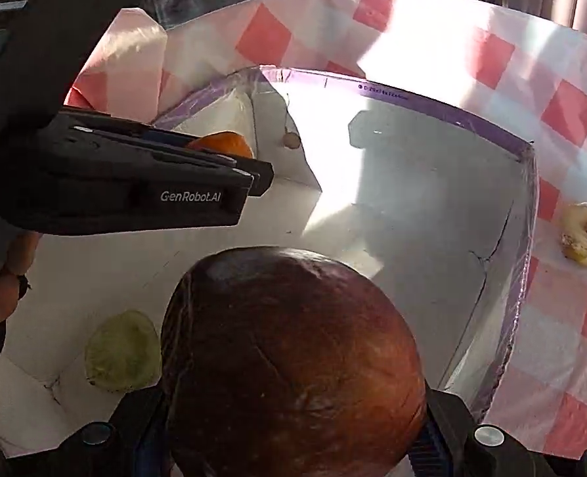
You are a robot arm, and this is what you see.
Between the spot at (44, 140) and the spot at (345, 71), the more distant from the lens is the spot at (345, 71).
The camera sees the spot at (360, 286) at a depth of eight centimetres.
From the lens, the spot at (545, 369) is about twenty-four centimetres away.
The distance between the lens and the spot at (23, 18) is seven centimetres.
